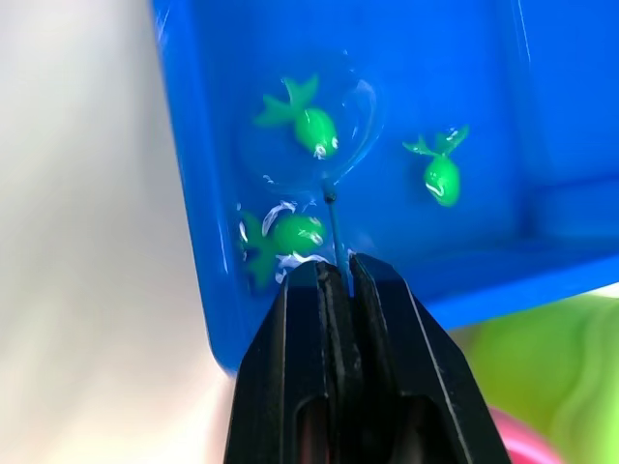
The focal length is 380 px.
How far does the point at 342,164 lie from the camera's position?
0.177 m

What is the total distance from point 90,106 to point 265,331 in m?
0.159

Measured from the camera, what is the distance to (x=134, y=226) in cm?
17.4

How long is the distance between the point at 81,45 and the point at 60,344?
0.136 meters

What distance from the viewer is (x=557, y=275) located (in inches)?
5.22

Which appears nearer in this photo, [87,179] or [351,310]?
[351,310]

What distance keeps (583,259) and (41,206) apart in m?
0.229

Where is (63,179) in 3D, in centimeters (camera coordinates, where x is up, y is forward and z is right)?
(2.3, 16.9, -11.1)

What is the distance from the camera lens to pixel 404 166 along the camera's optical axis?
0.603 feet

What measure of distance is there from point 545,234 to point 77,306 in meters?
0.235

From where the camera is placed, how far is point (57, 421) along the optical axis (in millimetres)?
167

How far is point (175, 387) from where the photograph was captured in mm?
176

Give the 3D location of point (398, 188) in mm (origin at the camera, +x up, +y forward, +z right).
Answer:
(20, 183, 43)

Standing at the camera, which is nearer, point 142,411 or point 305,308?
point 305,308

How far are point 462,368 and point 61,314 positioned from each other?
174 mm

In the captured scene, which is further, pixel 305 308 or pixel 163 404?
pixel 163 404

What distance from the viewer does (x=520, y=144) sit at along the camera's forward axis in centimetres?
20.1

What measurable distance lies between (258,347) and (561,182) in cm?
19.9

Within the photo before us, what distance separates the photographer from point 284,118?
0.170m

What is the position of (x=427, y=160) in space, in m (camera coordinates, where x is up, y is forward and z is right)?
(0.034, 0.187, 0.058)

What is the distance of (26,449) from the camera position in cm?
16.4
